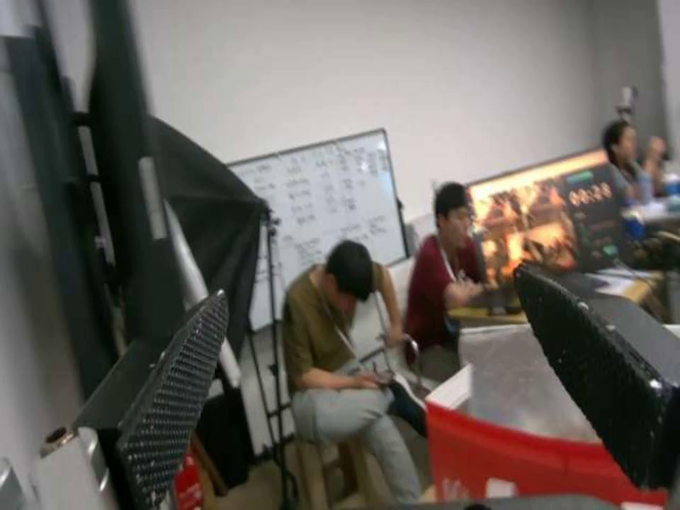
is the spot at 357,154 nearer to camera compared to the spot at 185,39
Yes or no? no
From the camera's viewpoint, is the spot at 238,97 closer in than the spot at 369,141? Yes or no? yes
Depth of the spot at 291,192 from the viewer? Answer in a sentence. The spot at 291,192 is at a depth of 2.54 m.
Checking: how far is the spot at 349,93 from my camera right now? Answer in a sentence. In camera coordinates, the spot at 349,93 has a depth of 2.80 m.
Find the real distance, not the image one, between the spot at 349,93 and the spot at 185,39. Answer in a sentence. A straight line from the spot at 349,93 to the spot at 185,39 would be 1.22 m long.
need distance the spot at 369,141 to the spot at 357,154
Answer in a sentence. Measured in 3D, the distance from the spot at 369,141 to the spot at 357,154 is 0.15 m.
